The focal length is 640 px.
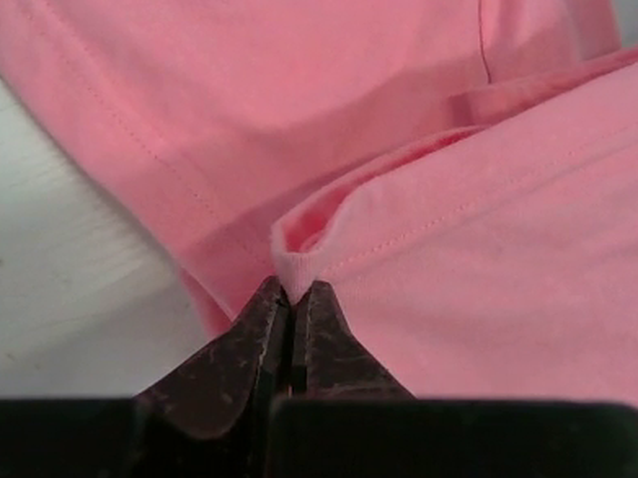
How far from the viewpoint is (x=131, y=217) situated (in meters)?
0.195

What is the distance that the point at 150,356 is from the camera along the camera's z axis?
198mm

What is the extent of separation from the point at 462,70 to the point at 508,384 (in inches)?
4.35

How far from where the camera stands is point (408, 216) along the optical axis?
164mm

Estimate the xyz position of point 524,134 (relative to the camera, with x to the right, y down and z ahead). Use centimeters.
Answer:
(5.7, -2.9, 17.8)

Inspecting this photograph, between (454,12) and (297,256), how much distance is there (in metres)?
0.134

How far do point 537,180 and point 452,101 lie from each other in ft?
0.195

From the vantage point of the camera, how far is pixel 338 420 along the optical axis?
0.034m

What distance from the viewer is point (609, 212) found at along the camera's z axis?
0.199 m

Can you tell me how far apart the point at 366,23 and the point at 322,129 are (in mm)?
40

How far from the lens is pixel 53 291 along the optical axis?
0.187 metres

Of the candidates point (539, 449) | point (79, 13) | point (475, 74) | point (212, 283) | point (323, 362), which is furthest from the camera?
point (475, 74)

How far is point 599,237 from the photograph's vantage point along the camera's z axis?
200 millimetres

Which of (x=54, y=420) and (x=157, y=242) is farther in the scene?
(x=157, y=242)

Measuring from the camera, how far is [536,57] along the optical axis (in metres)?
0.240

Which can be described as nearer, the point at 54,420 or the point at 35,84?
the point at 54,420

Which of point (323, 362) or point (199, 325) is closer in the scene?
point (323, 362)

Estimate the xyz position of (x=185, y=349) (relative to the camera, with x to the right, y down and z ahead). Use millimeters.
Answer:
(-42, 35, 202)

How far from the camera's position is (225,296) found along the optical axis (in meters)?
0.197

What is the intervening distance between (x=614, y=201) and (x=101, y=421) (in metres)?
0.195

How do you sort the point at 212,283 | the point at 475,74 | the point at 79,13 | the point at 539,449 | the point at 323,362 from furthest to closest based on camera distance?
the point at 475,74 > the point at 212,283 > the point at 79,13 > the point at 323,362 > the point at 539,449

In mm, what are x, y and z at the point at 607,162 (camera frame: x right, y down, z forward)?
(88, -23, 193)

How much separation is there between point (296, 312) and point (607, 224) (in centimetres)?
12.5
